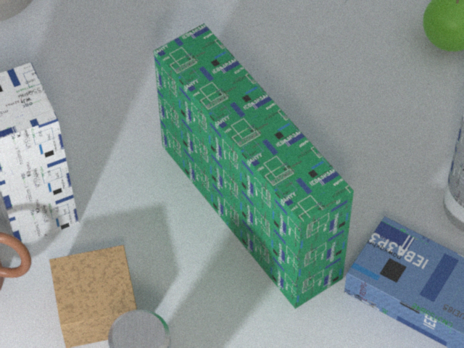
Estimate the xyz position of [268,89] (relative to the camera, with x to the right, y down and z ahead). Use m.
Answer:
(0.040, -0.092, 1.441)

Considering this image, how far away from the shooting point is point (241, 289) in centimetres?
130.6

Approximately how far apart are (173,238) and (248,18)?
0.298 m

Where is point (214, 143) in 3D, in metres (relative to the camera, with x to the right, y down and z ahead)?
(-0.017, -0.028, 1.252)

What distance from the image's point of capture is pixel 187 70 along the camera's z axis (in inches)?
49.29

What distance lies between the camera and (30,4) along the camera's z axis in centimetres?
151.1

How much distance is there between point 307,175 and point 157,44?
0.358 metres

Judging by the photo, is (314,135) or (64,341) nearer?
(64,341)

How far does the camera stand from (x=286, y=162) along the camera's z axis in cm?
119.4

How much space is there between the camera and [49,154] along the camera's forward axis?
123.5 centimetres

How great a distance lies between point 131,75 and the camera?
57.25 inches

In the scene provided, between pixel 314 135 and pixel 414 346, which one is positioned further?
pixel 314 135

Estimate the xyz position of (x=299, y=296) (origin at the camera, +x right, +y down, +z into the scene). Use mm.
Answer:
(64, 118, 1276)

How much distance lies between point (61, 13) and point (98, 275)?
1.227 ft

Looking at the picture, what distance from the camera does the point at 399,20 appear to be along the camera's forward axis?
4.899 ft

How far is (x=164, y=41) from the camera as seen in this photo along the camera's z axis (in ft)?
4.854

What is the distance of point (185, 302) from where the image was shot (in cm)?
129.9

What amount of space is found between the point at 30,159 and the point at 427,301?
394mm

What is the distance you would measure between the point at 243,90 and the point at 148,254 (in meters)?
0.204

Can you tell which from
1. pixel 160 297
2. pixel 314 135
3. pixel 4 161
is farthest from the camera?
pixel 314 135

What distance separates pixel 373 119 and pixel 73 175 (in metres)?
0.323

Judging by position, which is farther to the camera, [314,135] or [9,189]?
[314,135]

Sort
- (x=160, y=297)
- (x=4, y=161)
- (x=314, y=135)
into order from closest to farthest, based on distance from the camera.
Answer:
(x=4, y=161) < (x=160, y=297) < (x=314, y=135)
